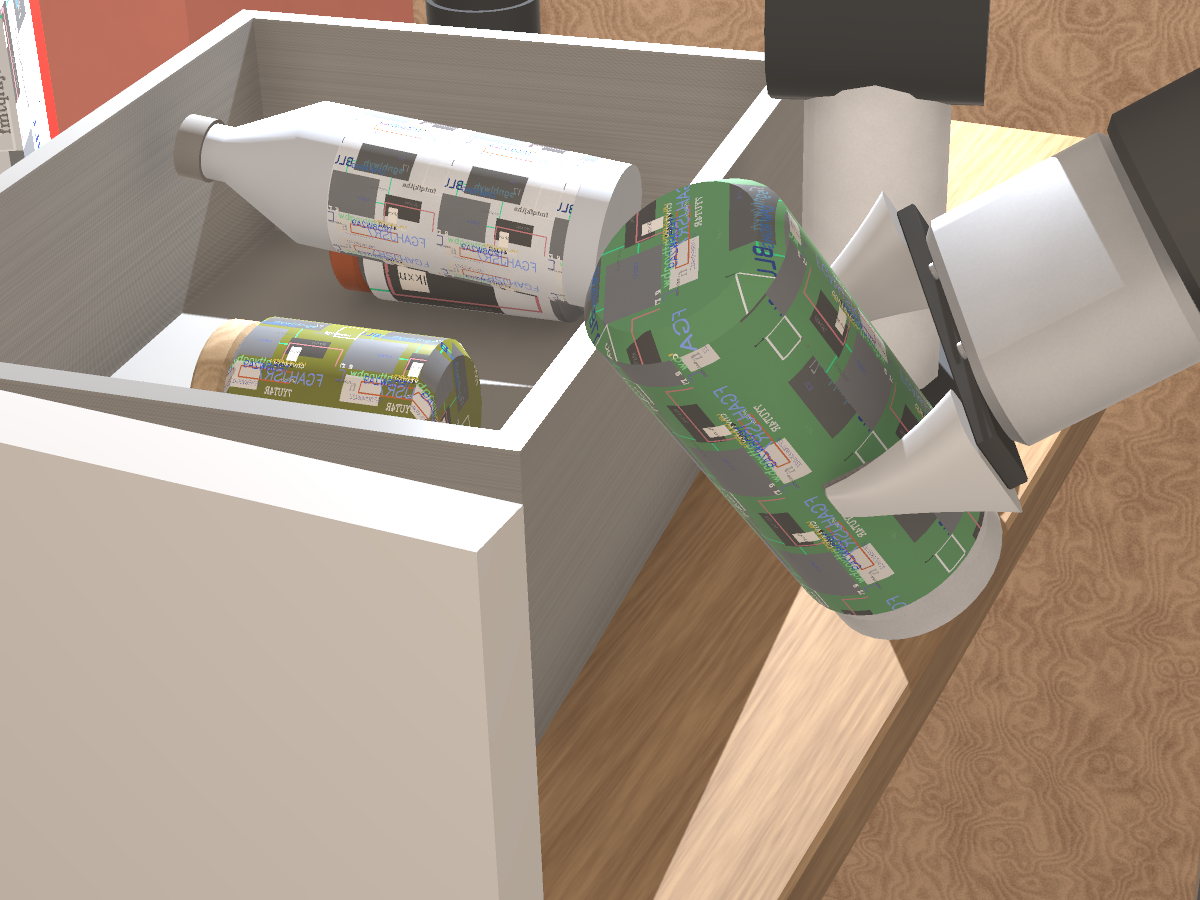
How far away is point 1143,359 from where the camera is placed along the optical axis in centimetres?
58.3

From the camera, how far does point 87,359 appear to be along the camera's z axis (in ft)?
3.369

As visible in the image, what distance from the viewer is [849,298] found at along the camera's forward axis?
61.1 centimetres

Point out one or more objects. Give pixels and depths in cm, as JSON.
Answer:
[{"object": "bottle", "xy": [422, 194], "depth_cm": 99.0}]

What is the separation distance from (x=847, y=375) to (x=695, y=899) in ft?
0.670

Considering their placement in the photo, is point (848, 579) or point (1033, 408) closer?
point (1033, 408)

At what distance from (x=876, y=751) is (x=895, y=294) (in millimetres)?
201

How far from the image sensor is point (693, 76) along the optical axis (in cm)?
107.5

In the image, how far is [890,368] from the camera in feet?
2.039

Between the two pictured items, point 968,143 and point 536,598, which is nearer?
point 536,598

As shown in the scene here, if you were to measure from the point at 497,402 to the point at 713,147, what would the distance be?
0.178 m

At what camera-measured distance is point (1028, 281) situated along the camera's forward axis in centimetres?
60.3

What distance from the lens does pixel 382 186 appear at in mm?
995

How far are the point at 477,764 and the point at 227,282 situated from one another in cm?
70.8

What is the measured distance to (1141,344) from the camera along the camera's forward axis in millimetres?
580

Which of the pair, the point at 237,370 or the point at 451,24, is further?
the point at 451,24

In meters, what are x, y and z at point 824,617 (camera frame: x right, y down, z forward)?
(0.086, 0.064, 0.859)

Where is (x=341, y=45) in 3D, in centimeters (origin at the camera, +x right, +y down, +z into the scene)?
(-13.0, -20.4, 112.9)
